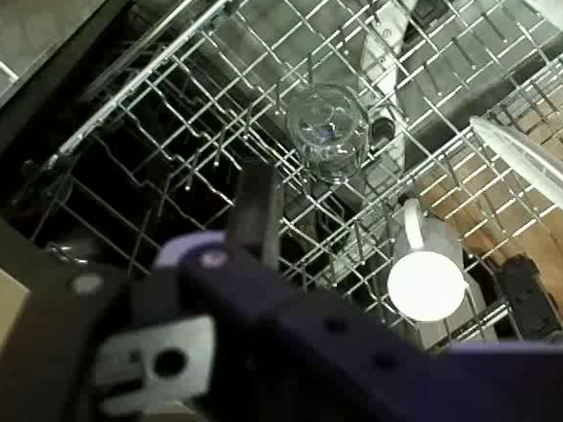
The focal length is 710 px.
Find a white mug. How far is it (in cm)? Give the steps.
Pixel: (425, 274)
Edge pixels: (419, 321), (440, 222)
Size in the image = √((440 − 419)² + (321 − 222)²) = 101 px
Actual size ≈ 12.0 cm
Depth = focal length × actual size / size in the image = 710 × 12.0 / 101 = 84.4 cm
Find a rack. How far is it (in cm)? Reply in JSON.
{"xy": [512, 57], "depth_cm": 80.6}
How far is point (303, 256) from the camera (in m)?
0.878
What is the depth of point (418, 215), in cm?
80.7
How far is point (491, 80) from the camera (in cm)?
81.3
